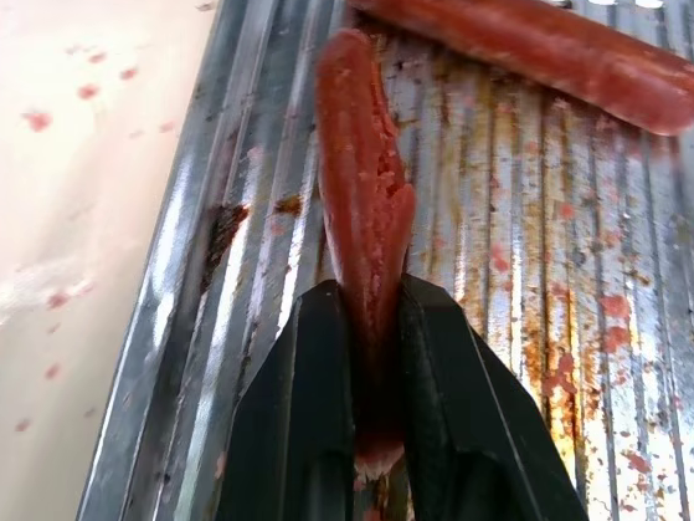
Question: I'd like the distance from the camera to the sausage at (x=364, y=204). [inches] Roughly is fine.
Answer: 3 in

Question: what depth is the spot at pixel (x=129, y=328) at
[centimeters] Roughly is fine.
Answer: 11 cm

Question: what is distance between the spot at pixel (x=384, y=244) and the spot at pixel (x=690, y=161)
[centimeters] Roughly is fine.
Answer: 9 cm

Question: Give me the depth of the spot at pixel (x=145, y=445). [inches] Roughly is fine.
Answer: 4 in

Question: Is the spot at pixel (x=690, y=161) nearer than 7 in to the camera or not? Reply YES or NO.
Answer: YES

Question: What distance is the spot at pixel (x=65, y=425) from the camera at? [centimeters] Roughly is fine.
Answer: 10 cm

